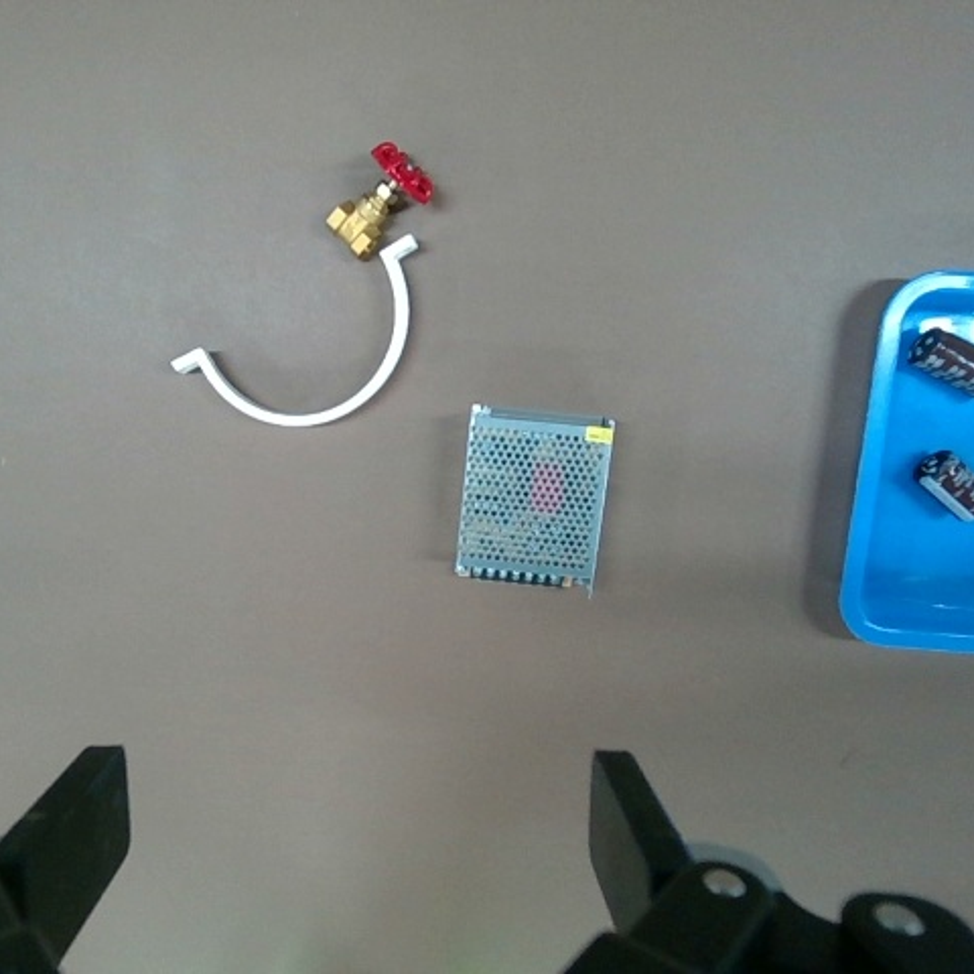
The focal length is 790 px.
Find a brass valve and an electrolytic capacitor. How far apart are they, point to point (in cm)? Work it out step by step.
Brass valve: at (358, 222), depth ≈ 54.9 cm
Electrolytic capacitor: at (940, 354), depth ≈ 52.2 cm
Offset across the image ≈ 40.3 cm
Depth offset = 54.9 − 52.2 = 2.7 cm
Straight-line distance = √(offset across the image² + depth offset²) = √(40.3² + 2.7²) = 40.4 cm
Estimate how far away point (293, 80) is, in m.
0.558
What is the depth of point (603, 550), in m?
0.598
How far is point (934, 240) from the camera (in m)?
0.545
